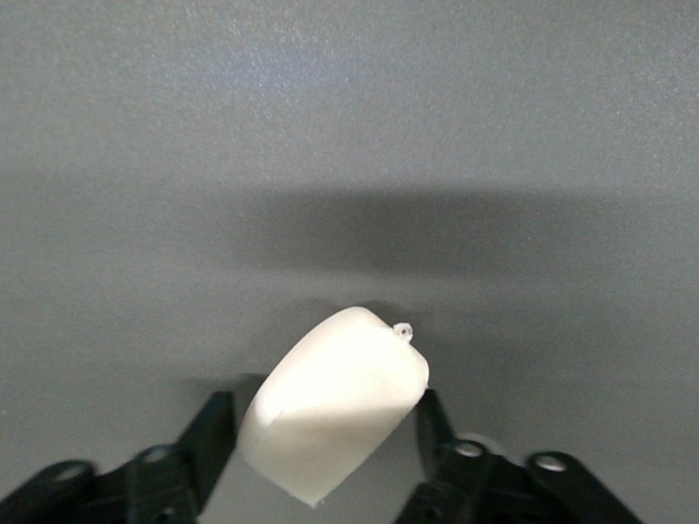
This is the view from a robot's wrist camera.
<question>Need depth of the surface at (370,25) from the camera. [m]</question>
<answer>approx. 0.131 m</answer>
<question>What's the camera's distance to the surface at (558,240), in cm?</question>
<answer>approx. 14.9 cm</answer>
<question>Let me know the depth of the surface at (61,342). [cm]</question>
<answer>approx. 16.2 cm</answer>
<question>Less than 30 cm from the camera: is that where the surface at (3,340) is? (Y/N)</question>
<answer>Y</answer>
